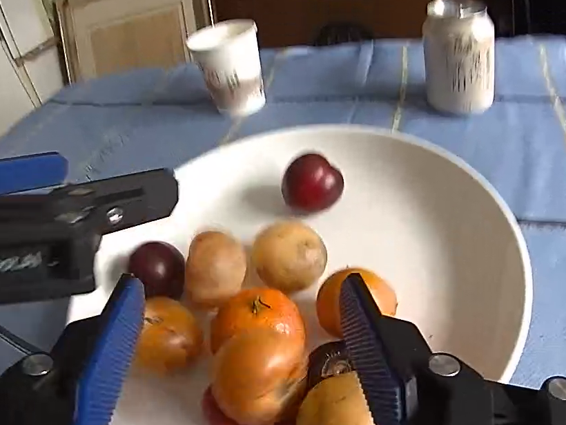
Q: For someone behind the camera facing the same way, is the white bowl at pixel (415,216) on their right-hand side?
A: yes
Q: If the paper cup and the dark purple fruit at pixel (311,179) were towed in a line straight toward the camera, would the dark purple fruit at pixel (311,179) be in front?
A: yes
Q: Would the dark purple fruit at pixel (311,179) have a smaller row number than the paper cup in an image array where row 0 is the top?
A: no
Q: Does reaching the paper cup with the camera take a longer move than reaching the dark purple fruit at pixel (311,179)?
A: yes
